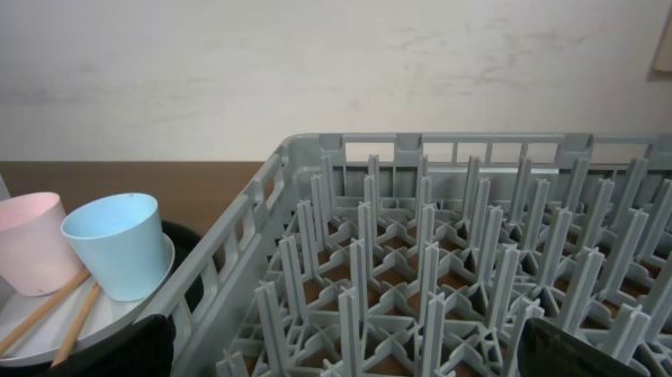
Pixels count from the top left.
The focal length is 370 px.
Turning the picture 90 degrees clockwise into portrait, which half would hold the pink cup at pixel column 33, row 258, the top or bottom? top
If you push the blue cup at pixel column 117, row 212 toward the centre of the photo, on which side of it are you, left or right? left
